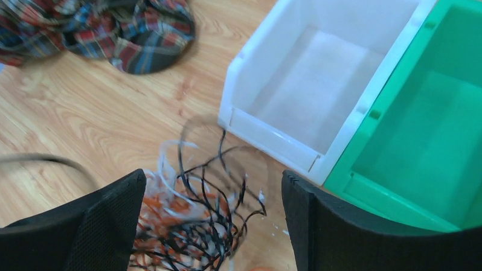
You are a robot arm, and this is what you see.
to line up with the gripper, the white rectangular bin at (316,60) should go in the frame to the left.
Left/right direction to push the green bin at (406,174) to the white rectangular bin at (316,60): left.
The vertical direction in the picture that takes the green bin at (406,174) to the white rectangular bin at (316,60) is up.
